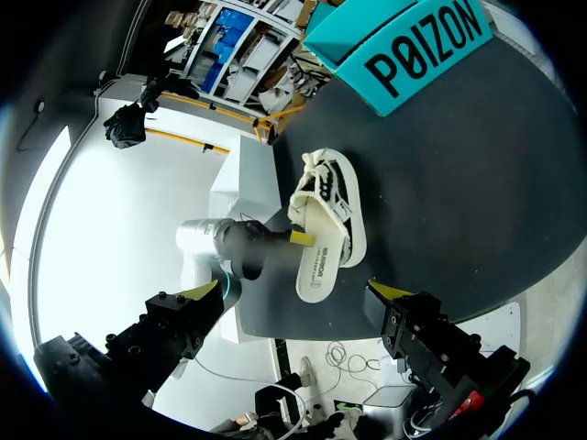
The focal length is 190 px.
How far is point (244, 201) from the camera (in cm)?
52.4
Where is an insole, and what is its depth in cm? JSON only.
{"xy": [321, 258], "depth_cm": 30.4}
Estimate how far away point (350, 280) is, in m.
0.34
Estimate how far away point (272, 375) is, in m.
1.42
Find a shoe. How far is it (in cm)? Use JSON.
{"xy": [306, 373], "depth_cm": 126.5}
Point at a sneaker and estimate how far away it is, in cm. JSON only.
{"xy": [325, 202], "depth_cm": 31.2}
